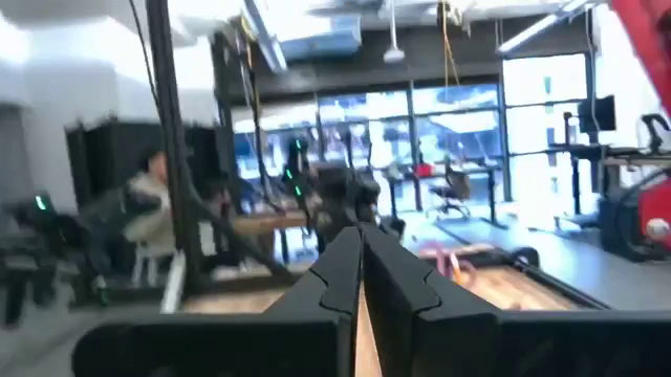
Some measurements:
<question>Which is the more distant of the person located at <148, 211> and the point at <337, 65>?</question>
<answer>point at <337, 65></answer>
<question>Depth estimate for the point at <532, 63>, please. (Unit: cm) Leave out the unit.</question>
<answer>436.1</answer>
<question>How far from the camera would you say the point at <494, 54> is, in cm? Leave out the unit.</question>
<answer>442.5</answer>
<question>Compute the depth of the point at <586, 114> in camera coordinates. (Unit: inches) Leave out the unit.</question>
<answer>156.2</answer>
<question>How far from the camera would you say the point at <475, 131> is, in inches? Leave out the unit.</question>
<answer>174.0</answer>
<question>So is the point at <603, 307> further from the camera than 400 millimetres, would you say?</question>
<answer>Yes</answer>
